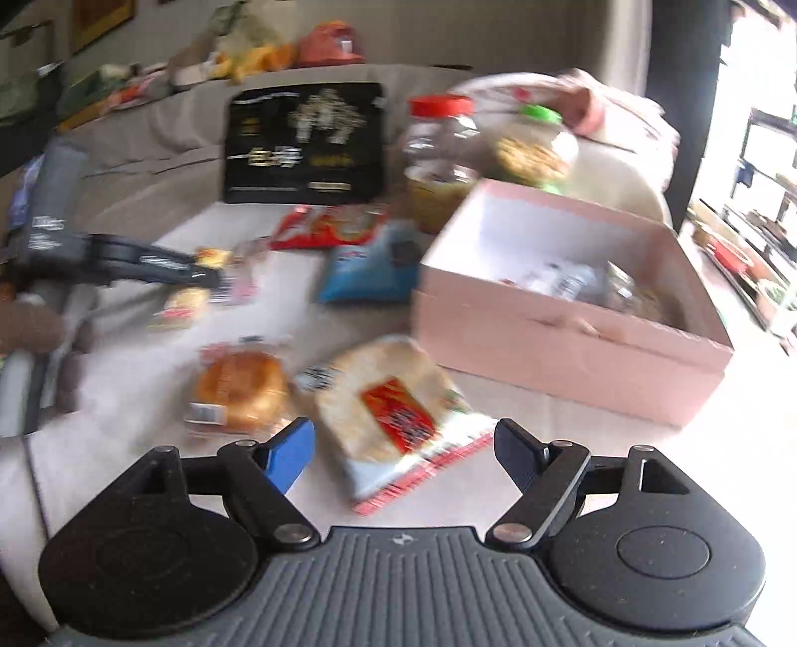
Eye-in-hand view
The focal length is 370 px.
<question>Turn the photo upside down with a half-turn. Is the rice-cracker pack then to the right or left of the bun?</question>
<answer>left</answer>
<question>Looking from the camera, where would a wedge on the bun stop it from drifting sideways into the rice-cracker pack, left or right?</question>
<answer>right</answer>
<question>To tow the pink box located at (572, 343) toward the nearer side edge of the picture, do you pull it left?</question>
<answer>no</answer>
